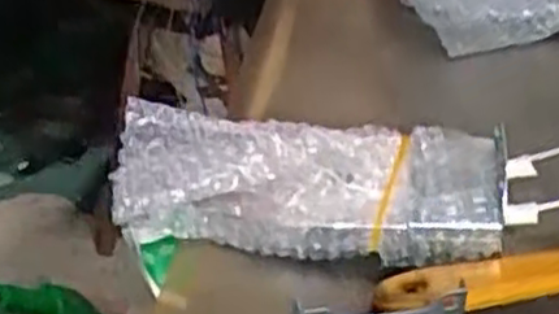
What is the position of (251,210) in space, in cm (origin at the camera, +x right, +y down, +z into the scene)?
(-1.1, 2.1, 35.7)

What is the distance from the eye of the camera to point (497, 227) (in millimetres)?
345

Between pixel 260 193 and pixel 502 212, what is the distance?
0.304 feet

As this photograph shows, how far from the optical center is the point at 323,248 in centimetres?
35.3

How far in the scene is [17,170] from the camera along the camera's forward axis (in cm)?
150.4

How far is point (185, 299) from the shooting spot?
34.3 centimetres

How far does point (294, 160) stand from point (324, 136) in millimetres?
17

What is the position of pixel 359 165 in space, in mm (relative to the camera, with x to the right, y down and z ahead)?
(33, 4, 371)

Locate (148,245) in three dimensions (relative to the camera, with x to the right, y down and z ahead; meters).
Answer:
(-0.052, 0.036, 0.368)

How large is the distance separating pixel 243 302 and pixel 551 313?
0.383 feet

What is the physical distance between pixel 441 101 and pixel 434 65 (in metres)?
0.033

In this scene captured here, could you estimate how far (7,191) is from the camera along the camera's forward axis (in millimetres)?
1501

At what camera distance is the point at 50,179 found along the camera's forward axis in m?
1.526

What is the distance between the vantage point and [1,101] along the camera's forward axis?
1.728 m

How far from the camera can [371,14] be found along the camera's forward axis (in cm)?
59.7

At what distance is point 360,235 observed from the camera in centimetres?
35.1
